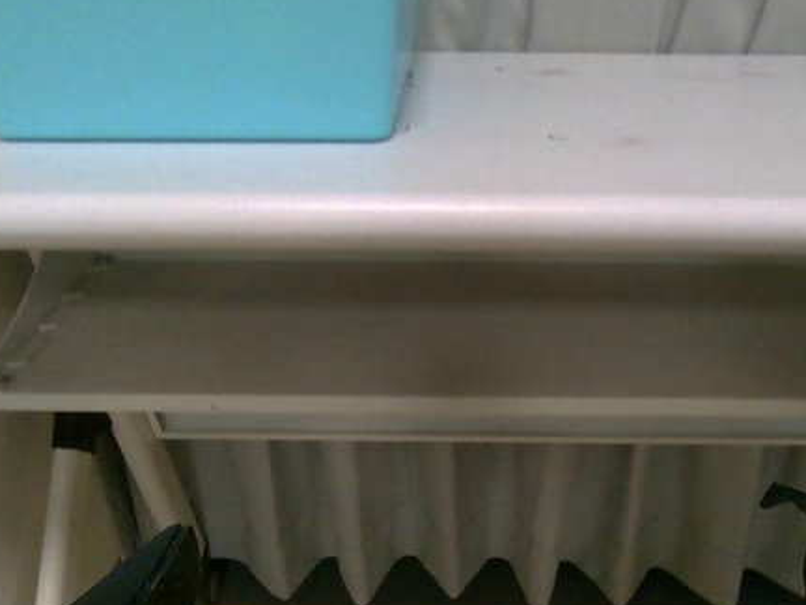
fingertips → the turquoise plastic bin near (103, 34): 38.4 cm.
